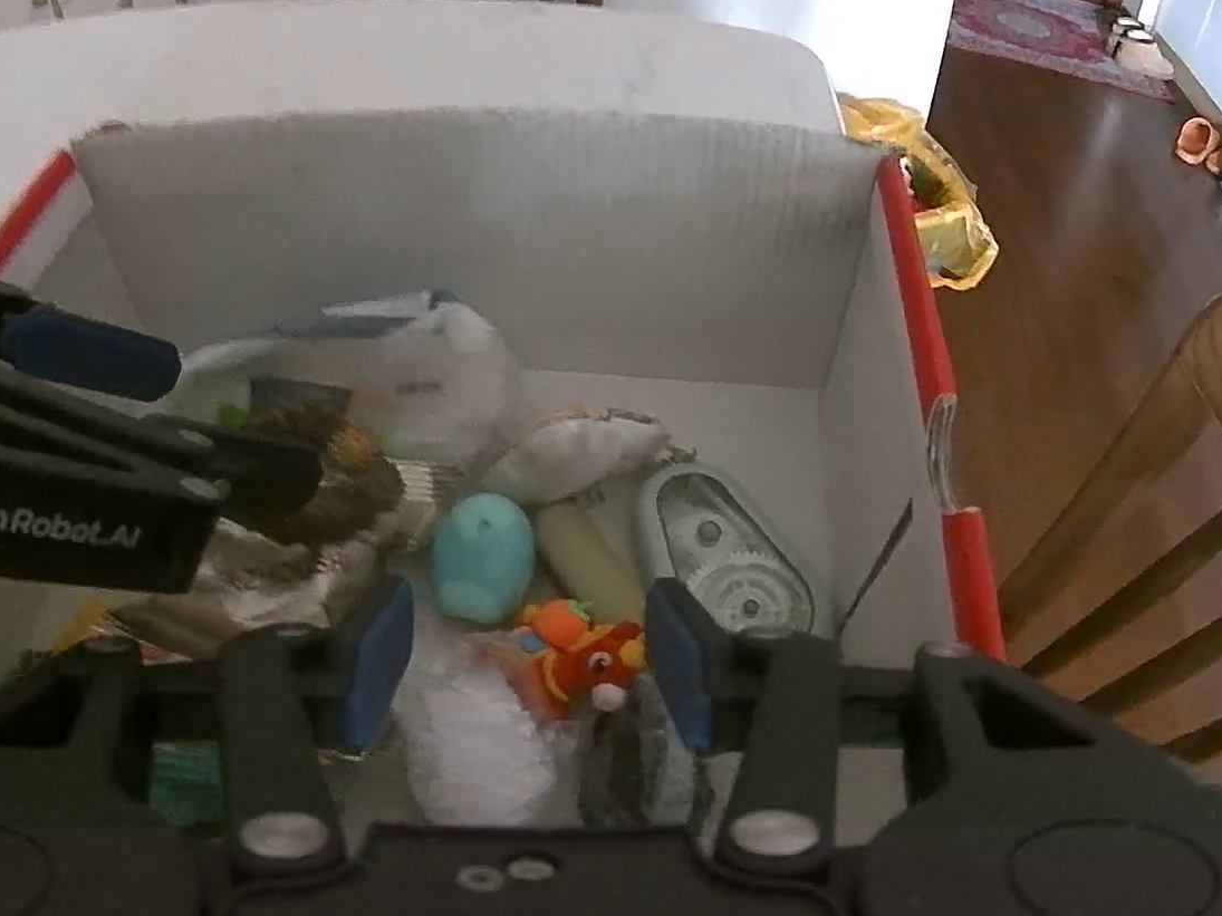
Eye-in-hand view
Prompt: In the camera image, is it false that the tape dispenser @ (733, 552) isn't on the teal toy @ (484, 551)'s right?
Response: yes

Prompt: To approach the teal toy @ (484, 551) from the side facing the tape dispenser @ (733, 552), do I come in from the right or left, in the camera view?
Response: right

